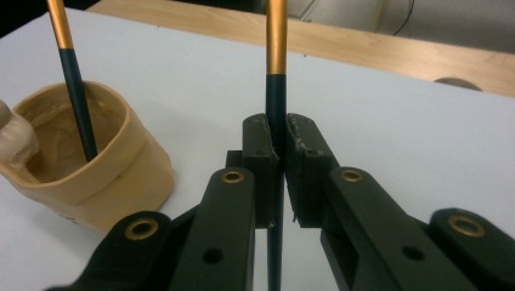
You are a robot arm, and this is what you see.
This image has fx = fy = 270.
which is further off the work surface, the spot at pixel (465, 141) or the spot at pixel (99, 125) It's the spot at pixel (99, 125).
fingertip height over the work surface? The tips are 7.7 cm up.
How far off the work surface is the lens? It's 17.1 cm up.
